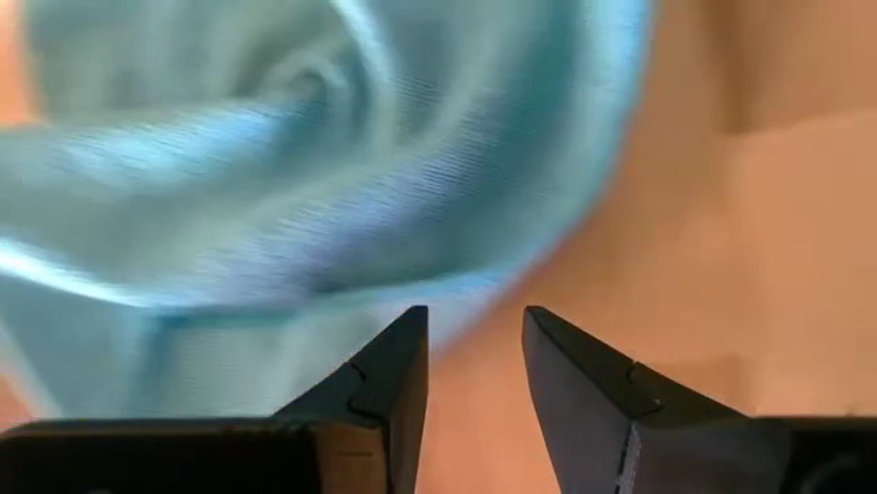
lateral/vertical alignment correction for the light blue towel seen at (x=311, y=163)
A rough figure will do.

6 cm left, 3 cm up

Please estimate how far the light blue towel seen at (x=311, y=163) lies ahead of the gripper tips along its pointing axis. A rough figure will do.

6 cm

